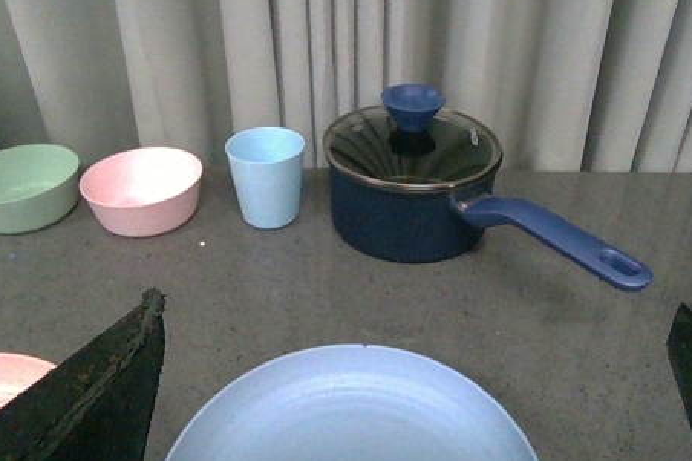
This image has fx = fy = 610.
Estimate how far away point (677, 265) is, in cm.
58.3
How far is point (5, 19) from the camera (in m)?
0.653
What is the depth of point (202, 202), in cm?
67.2
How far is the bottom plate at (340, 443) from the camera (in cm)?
36.3
